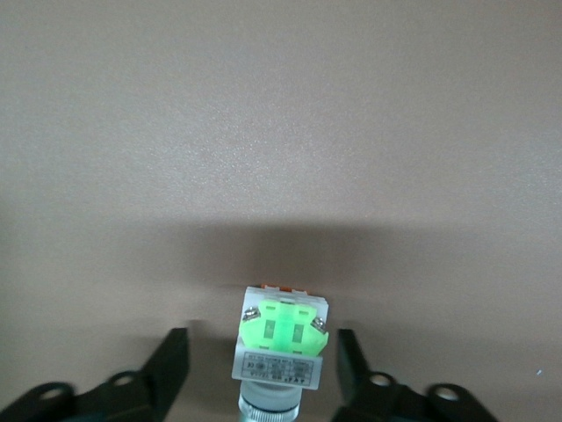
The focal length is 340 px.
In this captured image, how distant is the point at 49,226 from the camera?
161mm

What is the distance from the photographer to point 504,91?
0.543ft

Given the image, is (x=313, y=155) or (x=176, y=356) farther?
(x=313, y=155)

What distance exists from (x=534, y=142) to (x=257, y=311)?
0.16 metres

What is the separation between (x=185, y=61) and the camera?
16.0 centimetres

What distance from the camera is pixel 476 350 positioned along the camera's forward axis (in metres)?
0.17

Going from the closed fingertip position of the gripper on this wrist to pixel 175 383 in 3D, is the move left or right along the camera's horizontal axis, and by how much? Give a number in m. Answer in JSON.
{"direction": "left", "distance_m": 0.034}

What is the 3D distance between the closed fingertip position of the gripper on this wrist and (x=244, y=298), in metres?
0.02

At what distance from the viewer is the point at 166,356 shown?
5.10 inches

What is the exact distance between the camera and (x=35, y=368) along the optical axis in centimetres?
16.4

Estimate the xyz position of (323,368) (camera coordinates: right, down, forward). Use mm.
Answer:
(20, 78, 171)

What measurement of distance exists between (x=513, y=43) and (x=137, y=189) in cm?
19.5

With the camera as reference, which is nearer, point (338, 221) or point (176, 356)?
point (176, 356)

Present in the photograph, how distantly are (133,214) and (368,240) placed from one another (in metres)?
0.11

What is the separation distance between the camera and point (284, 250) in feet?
0.54

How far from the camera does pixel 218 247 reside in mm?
165

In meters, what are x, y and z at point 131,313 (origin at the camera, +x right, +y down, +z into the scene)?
(-0.074, 0.048, 0.164)

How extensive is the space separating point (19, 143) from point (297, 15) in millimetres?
144

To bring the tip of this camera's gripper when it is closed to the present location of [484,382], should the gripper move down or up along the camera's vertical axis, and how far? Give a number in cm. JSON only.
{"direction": "down", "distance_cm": 2.4}

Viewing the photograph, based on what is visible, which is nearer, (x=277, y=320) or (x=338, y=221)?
(x=277, y=320)

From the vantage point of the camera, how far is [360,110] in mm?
163

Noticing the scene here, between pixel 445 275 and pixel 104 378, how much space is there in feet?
0.58

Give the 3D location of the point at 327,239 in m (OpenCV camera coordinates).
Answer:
(0.022, 0.012, 0.166)

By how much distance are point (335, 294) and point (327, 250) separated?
2.2 cm

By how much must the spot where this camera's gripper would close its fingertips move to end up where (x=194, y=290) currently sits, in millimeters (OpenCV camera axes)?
(-33, -26, 1)
